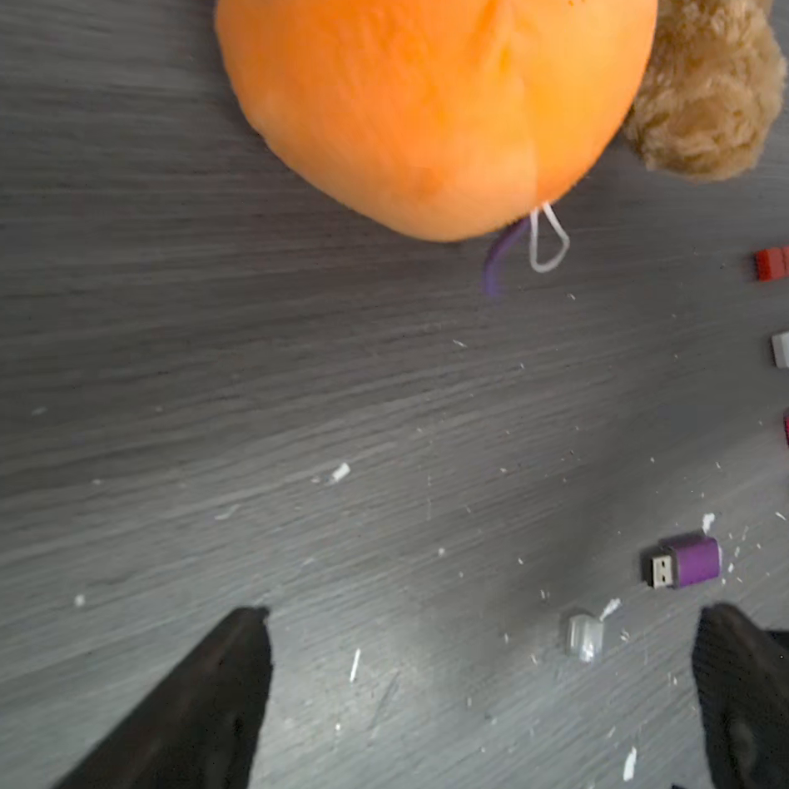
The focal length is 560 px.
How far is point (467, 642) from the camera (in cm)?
19.8
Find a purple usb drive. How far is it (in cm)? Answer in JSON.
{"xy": [682, 562], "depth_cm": 25.3}
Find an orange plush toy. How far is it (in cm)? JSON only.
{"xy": [438, 14], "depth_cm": 11.9}
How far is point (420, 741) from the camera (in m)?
0.184
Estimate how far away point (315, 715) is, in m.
0.168
